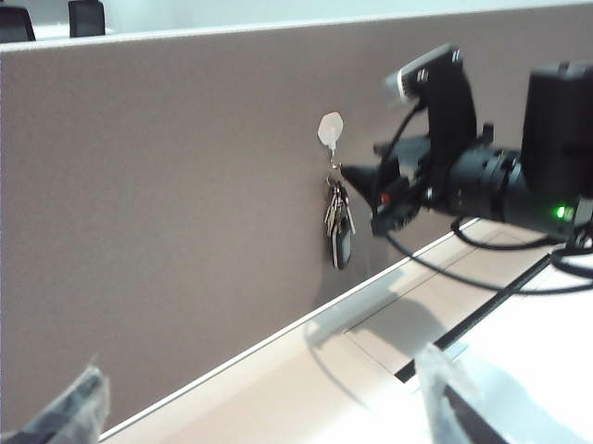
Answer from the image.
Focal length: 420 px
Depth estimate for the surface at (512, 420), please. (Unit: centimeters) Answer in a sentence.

The distance from the camera to the surface at (512, 420) is 41.2 cm.

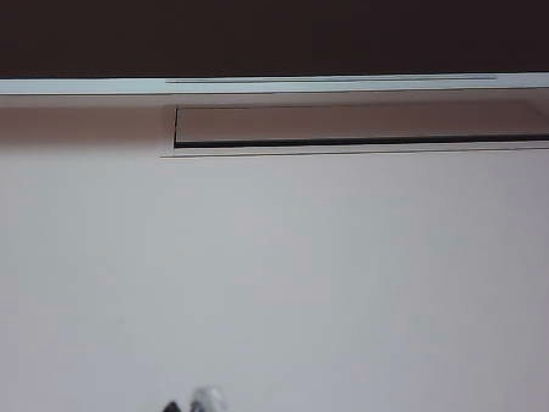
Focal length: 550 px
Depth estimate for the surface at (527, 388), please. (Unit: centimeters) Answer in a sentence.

The distance from the camera to the surface at (527, 388) is 29.2 cm.

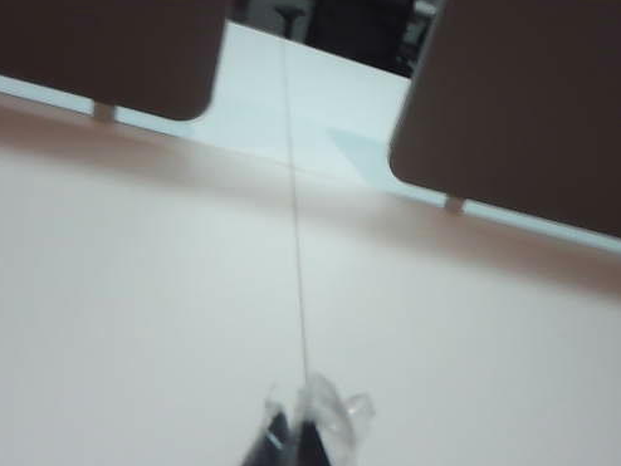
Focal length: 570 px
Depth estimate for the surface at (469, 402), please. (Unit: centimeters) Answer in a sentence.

The distance from the camera to the surface at (469, 402) is 38.2 cm.

